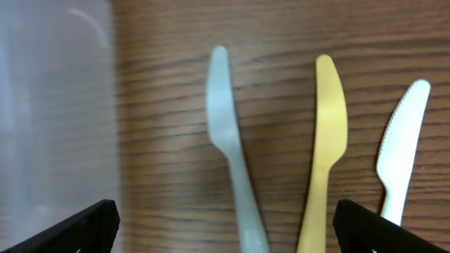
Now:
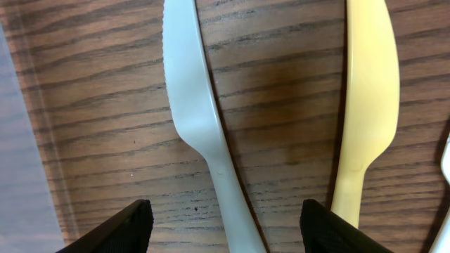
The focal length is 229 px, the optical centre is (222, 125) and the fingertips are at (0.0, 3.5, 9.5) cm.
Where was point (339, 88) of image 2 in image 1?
[312, 118]
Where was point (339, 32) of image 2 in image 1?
[312, 85]
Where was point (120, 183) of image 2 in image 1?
[165, 173]
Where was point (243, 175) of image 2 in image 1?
[252, 171]
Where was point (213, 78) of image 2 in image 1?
[236, 106]
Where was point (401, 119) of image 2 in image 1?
[351, 139]
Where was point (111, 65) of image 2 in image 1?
[172, 94]
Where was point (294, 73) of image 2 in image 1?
[285, 107]
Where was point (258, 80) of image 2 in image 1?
[263, 109]
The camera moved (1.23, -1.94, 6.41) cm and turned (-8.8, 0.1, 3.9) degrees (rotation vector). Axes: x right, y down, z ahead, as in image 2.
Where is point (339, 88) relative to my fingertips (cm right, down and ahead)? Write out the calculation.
Same point in image 1: (312, 118)
Lens distortion: small
Corrected for the turn = (312, 118) rotated by (8.8, -0.1, -3.9) degrees = (311, 76)
Shift in x = 311 - 339 = -28 px
Pixels from centre = 311 - 222 = 89 px
Depth = (focal length * move right - pixels from centre * move ahead) / shift = (229 * 1.23 - 89 * 6.41) / (-28) = (281.67 - 570.49) / (-28) = -288.82 / (-28) = 10.3 cm
Right of the camera = (x - centre x) * depth / focal length = (339 - 222) * 10.3 / 229 = 5.3 cm
Down from the camera = (y - centre y) * depth / focal length = (88 - 125) * 10.3 / 229 = -1.7 cm
Offset = (right, down, depth) - fingertips = (5.3, -1.7, 10.3) - (0.0, 3.5, 9.5) = (5.3, -5.2, 0.8) cm
Between the fingers? no
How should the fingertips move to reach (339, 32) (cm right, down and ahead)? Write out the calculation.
Same point in image 1: (312, 85)
Lens distortion: small
Corrected for the turn = (312, 85) rotated by (8.8, -0.1, -3.9) degrees = (311, 41)
Shift in x = 311 - 339 = -28 px
Pixels from centre = 311 - 222 = 89 px
Depth = (focal length * move right - pixels from centre * move ahead) / shift = (229 * 1.23 - 89 * 6.41) / (-28) = (281.67 - 570.49) / (-28) = -288.82 / (-28) = 10.3 cm
Right of the camera = (x - centre x) * depth / focal length = (339 - 222) * 10.3 / 229 = 5.3 cm
Down from the camera = (y - centre y) * depth / focal length = (32 - 125) * 10.3 / 229 = -4.2 cm
Offset = (right, down, depth) - fingertips = (5.3, -4.2, 10.3) - (0.0, 3.5, 9.5) = (5.3, -7.7, 0.8) cm
Between the fingers? no
